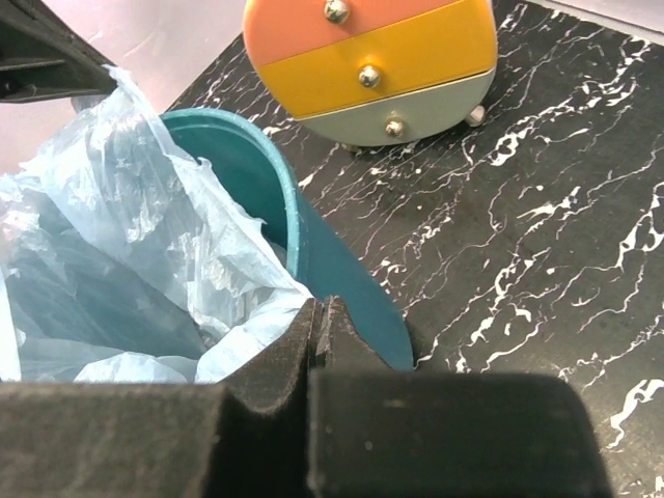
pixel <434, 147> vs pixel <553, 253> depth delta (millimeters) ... 111
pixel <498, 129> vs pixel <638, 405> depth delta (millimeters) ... 157
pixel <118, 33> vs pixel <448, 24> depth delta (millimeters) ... 395
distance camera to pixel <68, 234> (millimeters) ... 296
